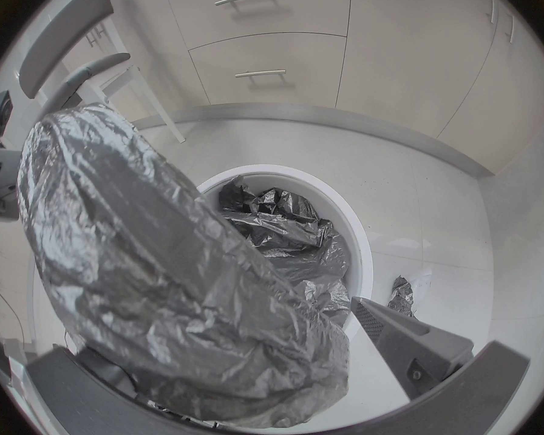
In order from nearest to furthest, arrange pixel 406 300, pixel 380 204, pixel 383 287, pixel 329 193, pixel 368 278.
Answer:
pixel 368 278, pixel 329 193, pixel 406 300, pixel 383 287, pixel 380 204

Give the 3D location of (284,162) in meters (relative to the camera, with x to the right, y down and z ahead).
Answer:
(0.040, -0.179, 0.493)

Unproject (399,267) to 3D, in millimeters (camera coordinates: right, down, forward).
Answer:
(338, 131, 333)

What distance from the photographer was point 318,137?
0.521m

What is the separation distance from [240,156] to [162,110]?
0.362 meters

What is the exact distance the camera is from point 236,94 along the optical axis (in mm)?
451

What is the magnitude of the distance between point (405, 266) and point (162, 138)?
1112 mm

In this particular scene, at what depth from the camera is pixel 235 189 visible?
0.609ft

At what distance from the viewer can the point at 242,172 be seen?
179 mm

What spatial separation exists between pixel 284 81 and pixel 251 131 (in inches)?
9.24

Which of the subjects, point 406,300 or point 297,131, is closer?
point 406,300

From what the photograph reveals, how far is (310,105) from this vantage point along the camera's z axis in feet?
1.534

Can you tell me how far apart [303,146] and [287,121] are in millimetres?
157

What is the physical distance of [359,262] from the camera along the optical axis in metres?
0.136

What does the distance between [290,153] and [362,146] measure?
26.4 cm

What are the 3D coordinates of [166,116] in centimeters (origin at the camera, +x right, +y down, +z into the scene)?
(-40.7, -39.3, 47.2)

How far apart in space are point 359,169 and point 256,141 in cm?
37.4

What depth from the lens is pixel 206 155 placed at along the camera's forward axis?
1.807ft

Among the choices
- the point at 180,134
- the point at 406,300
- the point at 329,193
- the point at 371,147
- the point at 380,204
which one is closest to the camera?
the point at 329,193

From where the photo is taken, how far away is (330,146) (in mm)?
500

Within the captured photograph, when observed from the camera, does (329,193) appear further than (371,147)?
No

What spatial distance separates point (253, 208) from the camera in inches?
7.33

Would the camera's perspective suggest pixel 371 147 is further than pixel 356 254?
Yes
